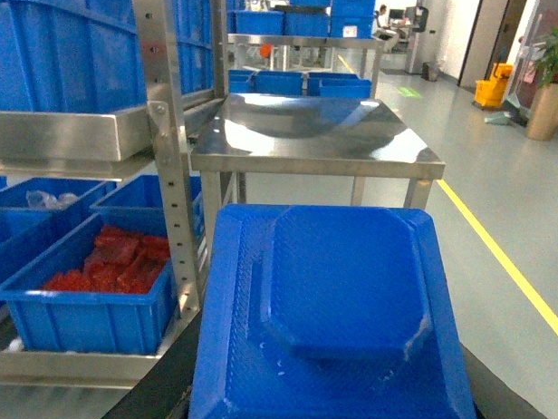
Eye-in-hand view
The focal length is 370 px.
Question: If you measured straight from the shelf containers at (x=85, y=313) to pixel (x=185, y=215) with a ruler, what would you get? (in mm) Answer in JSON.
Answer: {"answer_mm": 312}

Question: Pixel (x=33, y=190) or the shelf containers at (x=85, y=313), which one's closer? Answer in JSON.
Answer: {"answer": "shelf containers at (x=85, y=313)"}

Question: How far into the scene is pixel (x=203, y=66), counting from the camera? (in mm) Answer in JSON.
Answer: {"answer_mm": 1227}

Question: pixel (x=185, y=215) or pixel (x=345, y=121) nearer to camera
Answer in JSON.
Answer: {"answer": "pixel (x=185, y=215)"}

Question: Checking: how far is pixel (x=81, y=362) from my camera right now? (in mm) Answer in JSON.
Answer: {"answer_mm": 822}

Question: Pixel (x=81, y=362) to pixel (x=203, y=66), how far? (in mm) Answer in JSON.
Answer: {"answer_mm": 934}

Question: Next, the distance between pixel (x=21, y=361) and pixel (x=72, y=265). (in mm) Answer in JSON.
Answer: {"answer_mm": 289}

